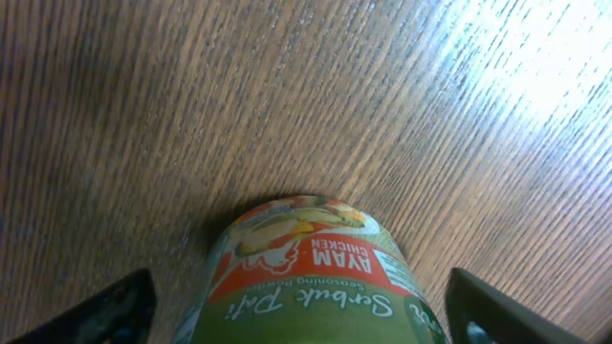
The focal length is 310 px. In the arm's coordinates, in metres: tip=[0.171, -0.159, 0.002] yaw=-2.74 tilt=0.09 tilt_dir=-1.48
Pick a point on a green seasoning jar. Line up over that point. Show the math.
Green seasoning jar: pixel (316, 277)
Going straight down, the gripper lands at: (301, 256)
Error right in the picture: about 0.002 m
Error up in the picture: about 0.026 m (measured parallel to the ground, though from here the point appears below the landing spot)
Picture right, in the arm's axes = (cos(yaw), sin(yaw)) = (cos(-2.74), sin(-2.74)) = (-0.920, -0.391)
Picture up, in the arm's axes = (-sin(yaw), cos(yaw)) = (0.391, -0.920)
Move = error right * picture right + error up * picture up = 0.002 * (-0.920, -0.391) + 0.026 * (0.391, -0.920) = (0.008, -0.025) m
New position = tip + move = (0.171, -0.159) + (0.008, -0.025) = (0.179, -0.184) m
Length of the move = sqrt(0.008^2 + (-0.025)^2) = 0.026 m
Lined up already (within 0.02 m)? 0.026 >= 0.02, so no
